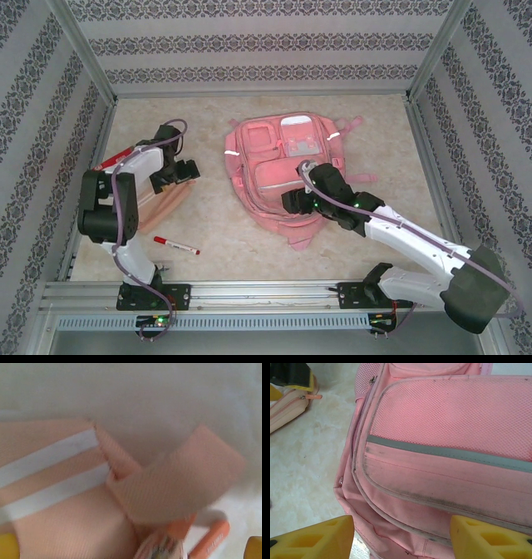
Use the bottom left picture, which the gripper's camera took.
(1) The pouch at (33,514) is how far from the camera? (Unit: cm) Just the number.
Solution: 9.5
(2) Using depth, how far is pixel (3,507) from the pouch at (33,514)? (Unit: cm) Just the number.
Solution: 1.4
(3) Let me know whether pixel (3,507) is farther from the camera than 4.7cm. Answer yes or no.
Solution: Yes
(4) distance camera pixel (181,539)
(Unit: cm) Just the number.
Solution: 8.6
